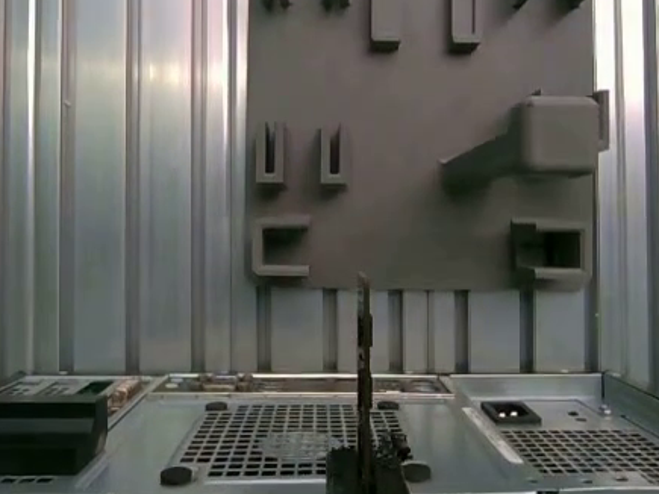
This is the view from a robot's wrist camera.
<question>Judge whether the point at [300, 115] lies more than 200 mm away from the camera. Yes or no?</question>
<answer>Yes.</answer>
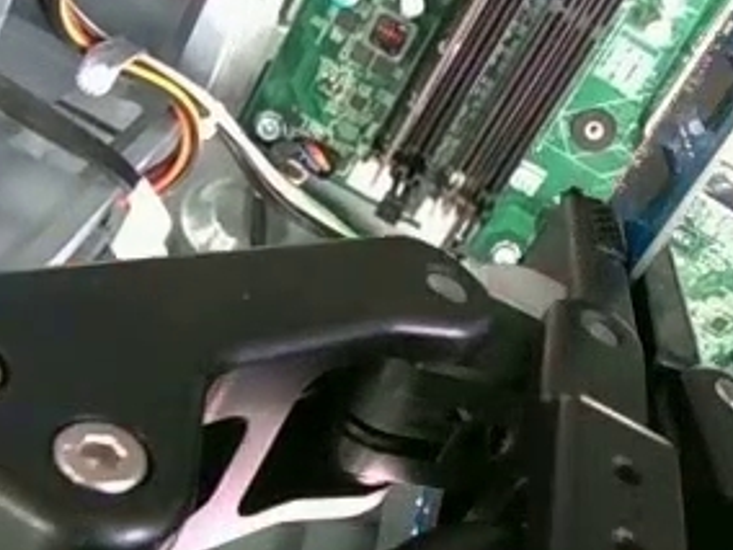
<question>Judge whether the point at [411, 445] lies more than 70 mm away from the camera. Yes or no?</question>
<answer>Yes.</answer>
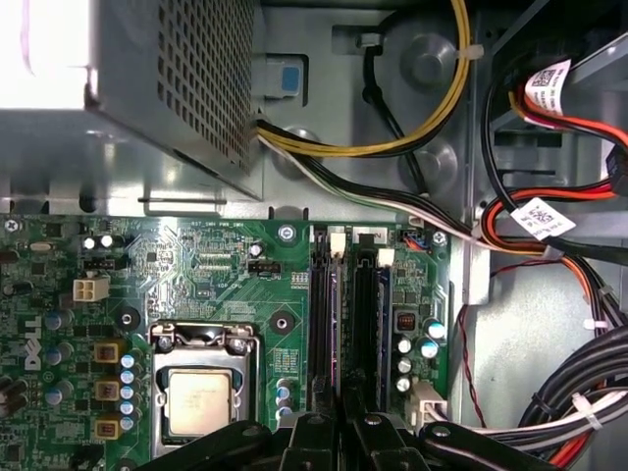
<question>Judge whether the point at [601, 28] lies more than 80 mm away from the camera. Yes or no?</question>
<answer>Yes.</answer>
